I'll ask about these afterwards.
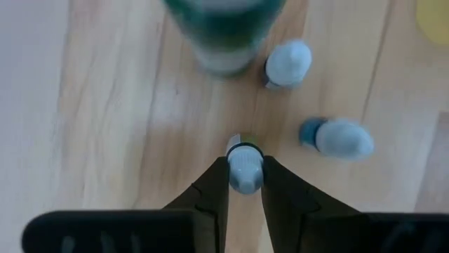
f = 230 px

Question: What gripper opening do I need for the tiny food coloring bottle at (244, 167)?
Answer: It measures about 14 mm.

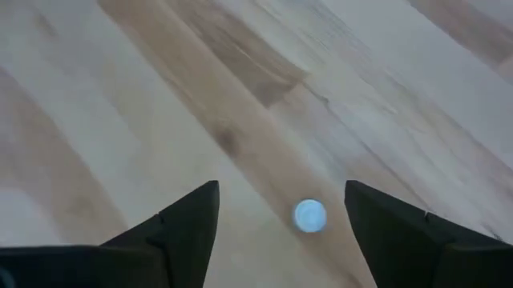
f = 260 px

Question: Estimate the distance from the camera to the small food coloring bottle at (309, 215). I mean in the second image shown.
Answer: 135 mm or so.

